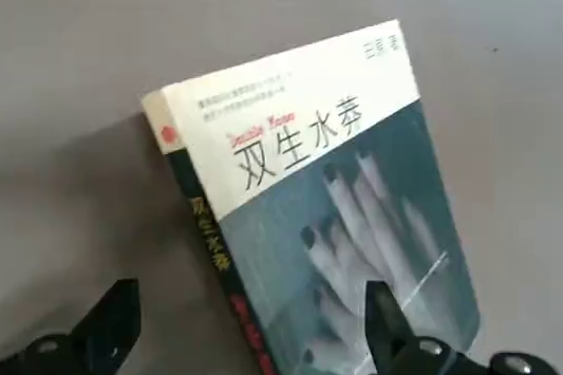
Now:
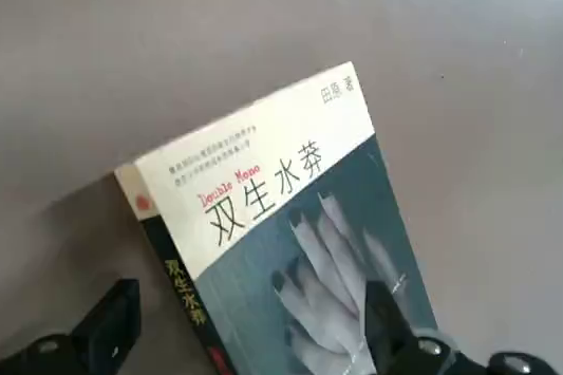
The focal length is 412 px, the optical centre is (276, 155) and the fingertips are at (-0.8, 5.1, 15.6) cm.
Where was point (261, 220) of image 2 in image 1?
[293, 171]
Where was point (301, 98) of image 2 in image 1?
[340, 50]
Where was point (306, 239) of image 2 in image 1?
[341, 198]
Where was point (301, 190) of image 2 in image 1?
[338, 146]
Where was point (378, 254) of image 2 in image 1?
[418, 226]
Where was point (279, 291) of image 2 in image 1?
[309, 247]
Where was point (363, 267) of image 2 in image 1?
[401, 238]
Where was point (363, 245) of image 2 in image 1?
[402, 214]
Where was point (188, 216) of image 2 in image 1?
[216, 154]
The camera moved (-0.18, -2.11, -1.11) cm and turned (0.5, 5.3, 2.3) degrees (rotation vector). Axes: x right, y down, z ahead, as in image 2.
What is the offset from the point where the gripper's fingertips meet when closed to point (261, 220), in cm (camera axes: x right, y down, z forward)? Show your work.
In image 1: (293, 171)
Lens distortion: small
With the camera's turn undone = (293, 171) rotated by (-0.5, -5.3, -2.3) degrees = (256, 175)
Disparity in y = 175 − 220 = -45 px
Pixels from centre = 175 − 155 = 20 px
Depth = (focal length × move down − pixels from centre × move ahead) / disparity = (412 × (-2.11) − 20 × (-1.11)) / (-45) = (-869.32 − (-22.2)) / (-45) = -847.12 / (-45) = 18.8 cm
Right of the camera = (x − centre x) × depth / focal length = (261 − 276) × 18.8 / 412 = -0.7 cm
Down from the camera = (y − centre y) × depth / focal length = (220 − 155) × 18.8 / 412 = 3.0 cm
From the fingertips = (right, down, depth) − fingertips = (-0.7, 3.0, 18.8) − (-0.8, 5.1, 15.6) = (0.1, -2.1, 3.2) cm
Between the fingers? no
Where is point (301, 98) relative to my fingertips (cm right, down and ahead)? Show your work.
In image 1: (340, 50)
Lens distortion: small
With the camera's turn undone = (340, 50) rotated by (-0.5, -5.3, -2.3) degrees = (297, 53)
Disparity in y = 53 − 98 = -45 px
Pixels from centre = 53 − 155 = -102 px
Depth = (focal length × move down − pixels from centre × move ahead) / disparity = (412 × (-2.11) − (-102) × (-1.11)) / (-45) = (-869.32 − 113.22) / (-45) = -982.54 / (-45) = 21.8 cm
Right of the camera = (x − centre x) × depth / focal length = (301 − 276) × 21.8 / 412 = 1.3 cm
Down from the camera = (y − centre y) × depth / focal length = (98 − 155) × 21.8 / 412 = -3.0 cm
From the fingertips = (right, down, depth) − fingertips = (1.3, -3.0, 21.8) − (-0.8, 5.1, 15.6) = (2.1, -8.1, 6.2) cm
Between the fingers? no
